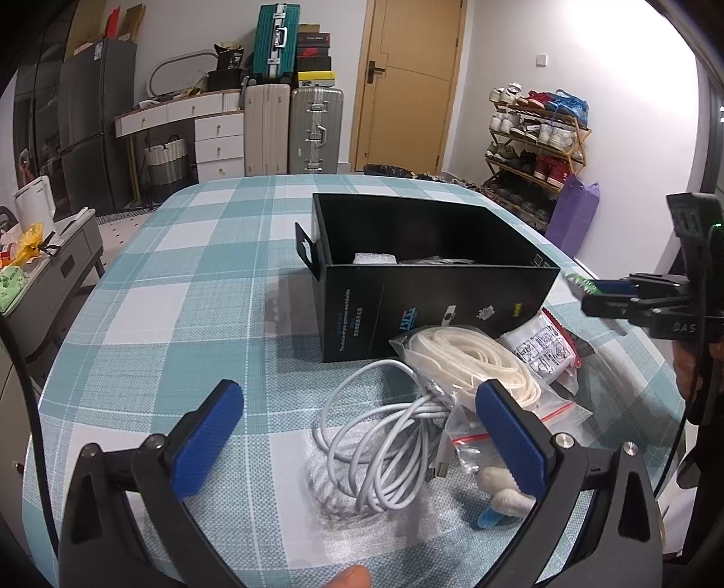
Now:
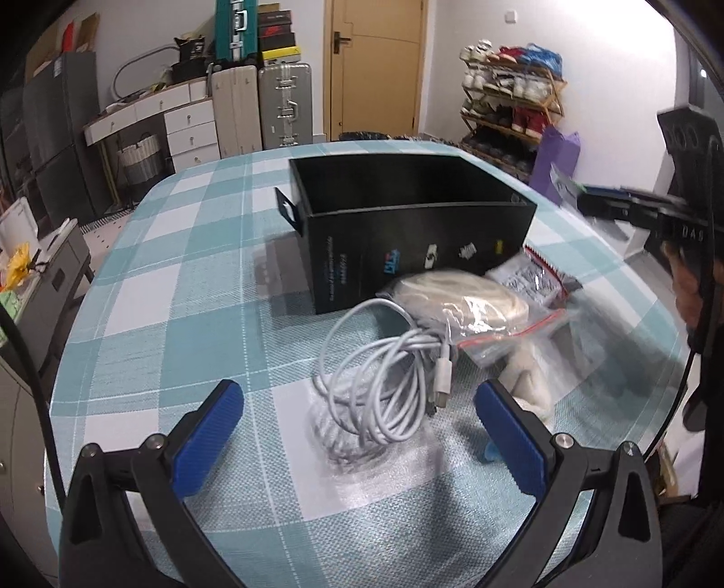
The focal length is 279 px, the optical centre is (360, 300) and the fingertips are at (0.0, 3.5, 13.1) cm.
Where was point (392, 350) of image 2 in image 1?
[402, 418]
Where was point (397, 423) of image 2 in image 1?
[394, 489]
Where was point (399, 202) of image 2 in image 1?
[421, 254]
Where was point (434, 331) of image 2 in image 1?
[442, 400]
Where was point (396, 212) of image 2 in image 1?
[418, 270]
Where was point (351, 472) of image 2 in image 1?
[341, 529]
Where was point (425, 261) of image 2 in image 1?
[442, 320]
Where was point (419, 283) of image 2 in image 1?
[435, 341]
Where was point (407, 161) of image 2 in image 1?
[433, 209]
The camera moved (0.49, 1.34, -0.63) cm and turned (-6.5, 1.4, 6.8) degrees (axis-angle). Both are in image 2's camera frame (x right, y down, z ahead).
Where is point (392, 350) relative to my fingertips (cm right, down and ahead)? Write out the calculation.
Match in image 1: (402, 418)
Lens distortion: too large to triangulate
Estimated depth ≈ 11.7 cm
Right of the camera = (x - centre x) * depth / focal length = (392 - 360) * 11.7 / 279 = 1.3 cm
Down from the camera = (y - centre y) * depth / focal length = (350 - 300) * 11.7 / 279 = 2.1 cm
Offset = (right, down, depth) - fingertips = (1.3, 2.1, 11.7) - (0.0, 3.5, 13.1) = (1.3, -1.4, -1.4) cm
Between the fingers? maybe
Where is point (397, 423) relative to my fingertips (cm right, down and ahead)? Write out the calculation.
Match in image 1: (394, 489)
Lens distortion: too large to triangulate
Estimated depth ≈ 12.3 cm
Right of the camera ≈ 1.7 cm
Down from the camera ≈ 5.9 cm
Offset = (right, down, depth) - fingertips = (1.7, 5.9, 12.3) - (0.0, 3.5, 13.1) = (1.7, 2.4, -0.8) cm
Between the fingers? no
